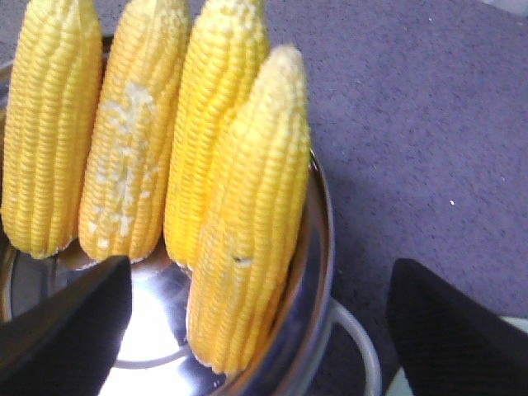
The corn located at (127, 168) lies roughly 6 in from the fingertips.
